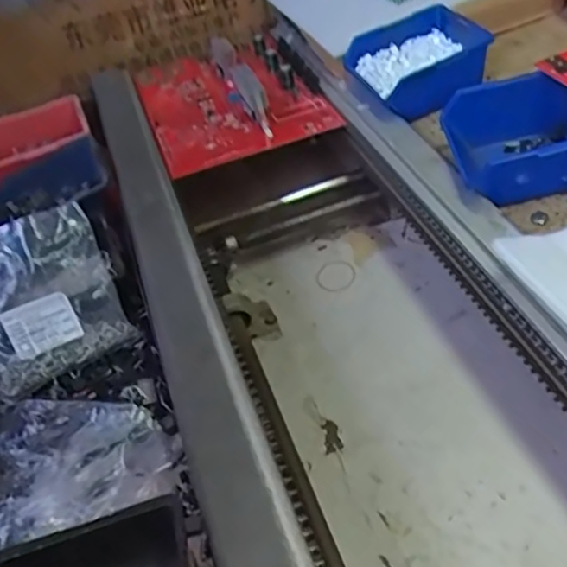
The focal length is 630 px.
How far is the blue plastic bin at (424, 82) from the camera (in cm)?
68.7
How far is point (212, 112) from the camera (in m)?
0.720
